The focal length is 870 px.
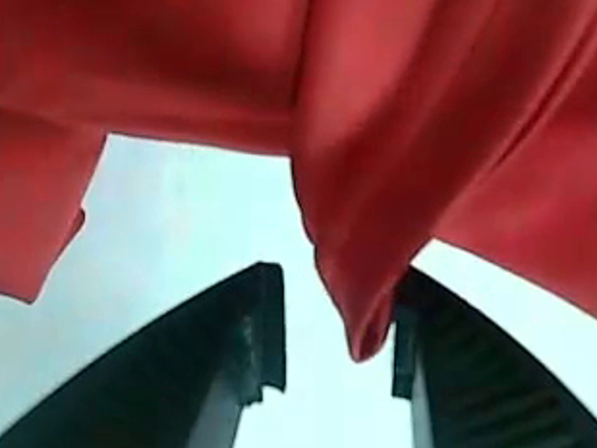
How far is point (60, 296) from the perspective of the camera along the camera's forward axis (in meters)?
0.19

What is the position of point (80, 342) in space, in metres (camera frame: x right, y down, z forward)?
(-0.048, 0.026, 0.197)

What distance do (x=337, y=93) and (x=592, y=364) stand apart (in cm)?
9.4

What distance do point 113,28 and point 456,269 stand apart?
0.266ft

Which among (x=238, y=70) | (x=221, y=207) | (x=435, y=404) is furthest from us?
(x=221, y=207)

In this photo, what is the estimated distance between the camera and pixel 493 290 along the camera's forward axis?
0.564 ft

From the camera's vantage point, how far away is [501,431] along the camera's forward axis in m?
0.10

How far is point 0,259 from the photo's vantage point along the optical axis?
0.15 m

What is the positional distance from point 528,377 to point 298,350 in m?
0.09

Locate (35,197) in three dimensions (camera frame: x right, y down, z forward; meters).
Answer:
(-0.044, -0.004, 0.146)

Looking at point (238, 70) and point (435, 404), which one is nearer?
point (435, 404)

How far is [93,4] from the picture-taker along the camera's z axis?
125 millimetres

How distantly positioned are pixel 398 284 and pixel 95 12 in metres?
0.06

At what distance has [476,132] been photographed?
123 mm

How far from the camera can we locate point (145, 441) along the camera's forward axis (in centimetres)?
9.6

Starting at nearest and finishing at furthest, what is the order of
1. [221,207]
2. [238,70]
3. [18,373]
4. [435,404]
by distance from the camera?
[435,404], [238,70], [221,207], [18,373]

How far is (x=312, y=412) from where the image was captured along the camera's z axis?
204 mm

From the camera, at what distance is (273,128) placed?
13.6 cm

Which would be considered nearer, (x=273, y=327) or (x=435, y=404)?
(x=435, y=404)

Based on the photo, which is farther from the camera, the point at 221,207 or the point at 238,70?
the point at 221,207

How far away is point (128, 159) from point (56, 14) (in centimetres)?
4.2

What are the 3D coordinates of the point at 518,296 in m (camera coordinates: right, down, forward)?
(0.044, 0.014, 0.172)
